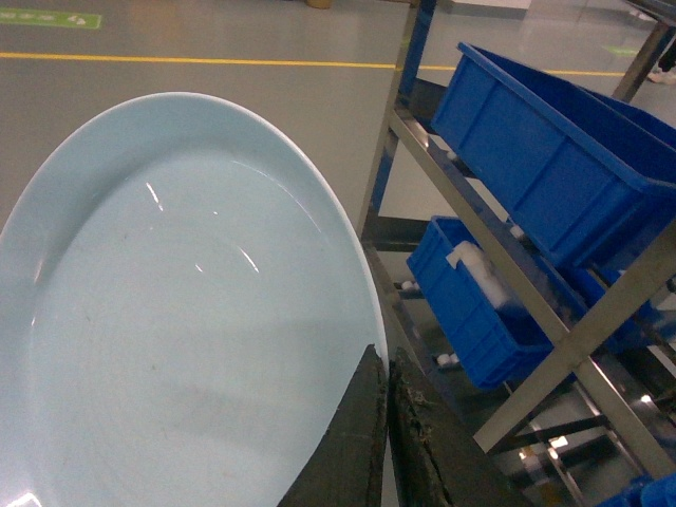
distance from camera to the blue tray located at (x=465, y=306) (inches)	38.9
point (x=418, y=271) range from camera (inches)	45.5
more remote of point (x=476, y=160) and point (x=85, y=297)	point (x=476, y=160)
